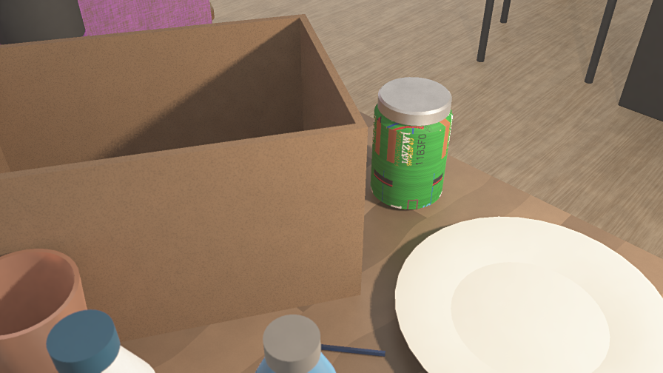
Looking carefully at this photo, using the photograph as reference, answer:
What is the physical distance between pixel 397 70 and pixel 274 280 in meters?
1.79

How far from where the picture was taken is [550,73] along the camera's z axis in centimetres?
216.0

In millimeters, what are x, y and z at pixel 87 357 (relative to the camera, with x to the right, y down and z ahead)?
(-109, 76, 272)

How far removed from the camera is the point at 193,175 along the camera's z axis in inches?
15.92

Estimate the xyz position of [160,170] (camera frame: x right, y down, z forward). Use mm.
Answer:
(-111, -10, 396)

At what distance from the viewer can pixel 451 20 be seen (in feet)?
8.28

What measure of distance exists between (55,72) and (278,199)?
25.3 cm

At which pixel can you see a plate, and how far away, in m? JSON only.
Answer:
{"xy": [526, 302], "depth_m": 0.510}

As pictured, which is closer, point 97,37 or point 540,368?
point 540,368

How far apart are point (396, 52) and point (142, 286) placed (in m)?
1.96

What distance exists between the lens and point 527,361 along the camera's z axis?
1.522ft

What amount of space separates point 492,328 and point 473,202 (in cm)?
16.3

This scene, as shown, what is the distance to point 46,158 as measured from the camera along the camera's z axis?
1.916 feet

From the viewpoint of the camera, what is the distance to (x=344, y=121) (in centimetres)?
45.2

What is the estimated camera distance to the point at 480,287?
1.715 ft

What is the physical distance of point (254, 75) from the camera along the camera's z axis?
0.59 metres

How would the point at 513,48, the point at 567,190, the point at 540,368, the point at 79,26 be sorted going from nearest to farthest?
1. the point at 540,368
2. the point at 79,26
3. the point at 567,190
4. the point at 513,48

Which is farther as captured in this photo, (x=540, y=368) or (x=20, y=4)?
(x=20, y=4)

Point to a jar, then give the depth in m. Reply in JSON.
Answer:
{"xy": [410, 142], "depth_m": 0.552}
